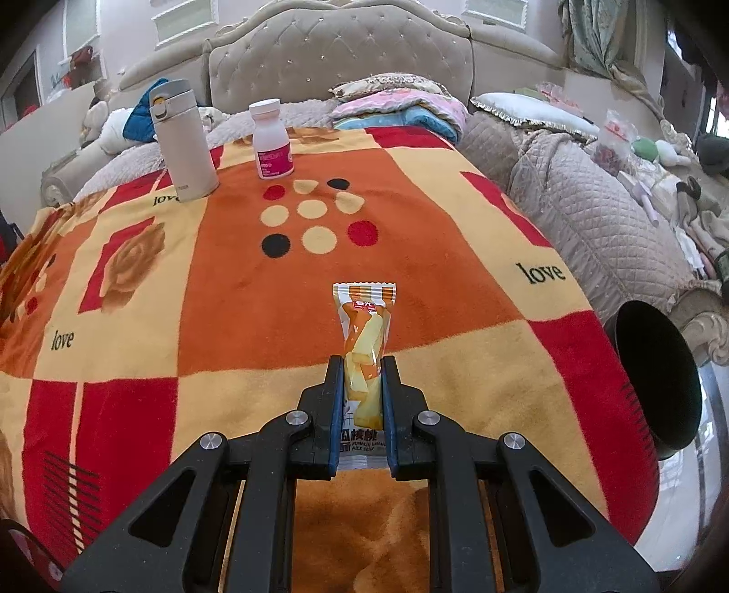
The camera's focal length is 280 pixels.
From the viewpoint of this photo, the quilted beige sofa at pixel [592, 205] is 618 mm away.
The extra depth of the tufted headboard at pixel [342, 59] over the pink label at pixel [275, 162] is 710 mm.
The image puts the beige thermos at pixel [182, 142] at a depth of 259 mm.
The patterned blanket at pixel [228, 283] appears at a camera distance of 218 mm.
